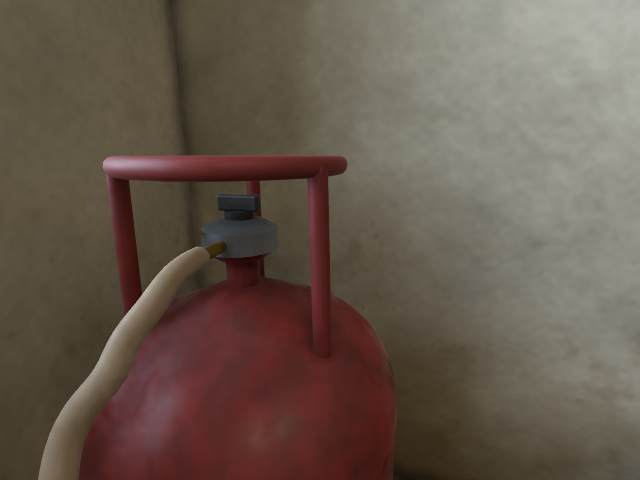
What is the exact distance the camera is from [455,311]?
551 millimetres

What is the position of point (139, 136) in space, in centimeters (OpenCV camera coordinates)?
(-27.9, -16.0, 49.5)

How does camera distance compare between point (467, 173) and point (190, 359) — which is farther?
point (467, 173)

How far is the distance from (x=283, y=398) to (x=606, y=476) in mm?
684

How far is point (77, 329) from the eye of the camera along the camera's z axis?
41.7cm

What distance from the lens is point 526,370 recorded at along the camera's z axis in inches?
21.53

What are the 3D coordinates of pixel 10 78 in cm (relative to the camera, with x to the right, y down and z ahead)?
(-32.0, -16.7, 33.1)

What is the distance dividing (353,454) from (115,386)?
0.17 meters

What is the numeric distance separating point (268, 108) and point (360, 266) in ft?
1.03

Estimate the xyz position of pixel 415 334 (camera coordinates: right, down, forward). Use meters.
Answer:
(0.173, 0.171, 0.580)

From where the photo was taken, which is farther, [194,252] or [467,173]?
[467,173]

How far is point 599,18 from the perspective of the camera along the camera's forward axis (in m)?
0.41

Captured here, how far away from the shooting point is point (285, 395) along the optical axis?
0.770ft

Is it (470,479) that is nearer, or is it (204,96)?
(204,96)

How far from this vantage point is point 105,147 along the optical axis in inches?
17.34

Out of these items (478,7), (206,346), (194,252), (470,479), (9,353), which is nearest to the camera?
(194,252)

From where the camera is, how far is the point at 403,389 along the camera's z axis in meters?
0.61

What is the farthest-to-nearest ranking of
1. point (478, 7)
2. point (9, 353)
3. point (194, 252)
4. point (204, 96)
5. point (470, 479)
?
point (470, 479) → point (204, 96) → point (478, 7) → point (9, 353) → point (194, 252)

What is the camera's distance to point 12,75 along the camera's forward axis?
33.2 cm

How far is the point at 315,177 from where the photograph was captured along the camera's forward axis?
9.10 inches

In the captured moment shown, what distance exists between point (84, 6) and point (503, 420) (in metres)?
0.90

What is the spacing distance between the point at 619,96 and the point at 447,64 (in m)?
0.23

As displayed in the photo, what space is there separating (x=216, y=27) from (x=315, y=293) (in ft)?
1.67
